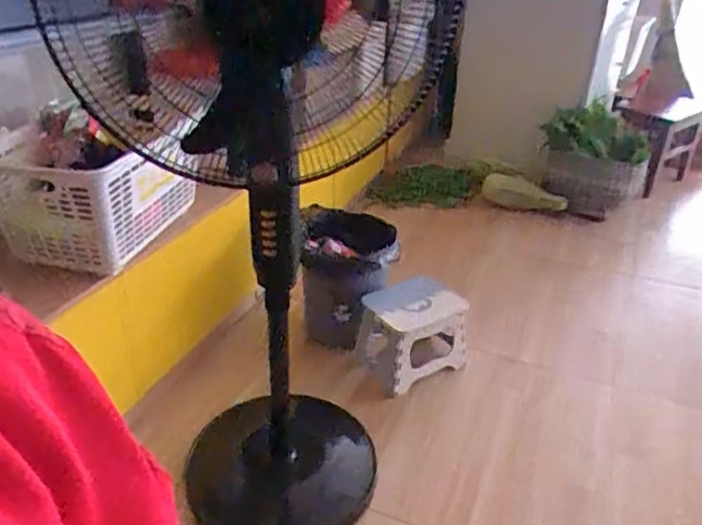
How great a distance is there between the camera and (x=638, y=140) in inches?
80.87

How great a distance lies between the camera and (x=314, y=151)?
85.9 cm

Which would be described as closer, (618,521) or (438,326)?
(618,521)

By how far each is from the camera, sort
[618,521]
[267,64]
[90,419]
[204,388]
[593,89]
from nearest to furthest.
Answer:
[90,419] < [267,64] < [618,521] < [204,388] < [593,89]

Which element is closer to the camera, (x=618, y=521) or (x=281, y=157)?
(x=281, y=157)

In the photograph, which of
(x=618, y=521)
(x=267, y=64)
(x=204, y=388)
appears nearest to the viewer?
(x=267, y=64)

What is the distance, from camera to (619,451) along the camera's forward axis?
1.254 meters

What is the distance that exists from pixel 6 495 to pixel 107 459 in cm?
5.6

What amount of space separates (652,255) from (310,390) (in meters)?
1.114

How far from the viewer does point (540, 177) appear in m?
2.222

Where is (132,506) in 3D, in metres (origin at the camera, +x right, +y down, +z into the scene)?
(-0.099, 0.110, 0.277)

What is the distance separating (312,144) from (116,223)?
446 millimetres

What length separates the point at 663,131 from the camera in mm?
2126

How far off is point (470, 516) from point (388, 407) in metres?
0.302

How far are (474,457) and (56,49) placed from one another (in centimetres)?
113.7

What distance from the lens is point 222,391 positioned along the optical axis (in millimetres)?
1613

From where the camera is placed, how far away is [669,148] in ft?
7.551

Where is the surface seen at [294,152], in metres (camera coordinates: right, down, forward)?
(-0.080, -0.155, 0.873)

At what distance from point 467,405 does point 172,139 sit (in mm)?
959

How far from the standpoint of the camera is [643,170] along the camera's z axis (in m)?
2.035

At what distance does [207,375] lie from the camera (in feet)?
5.333

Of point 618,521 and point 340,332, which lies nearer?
point 618,521

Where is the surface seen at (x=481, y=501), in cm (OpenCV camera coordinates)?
(28.1, 51.6, 133.8)
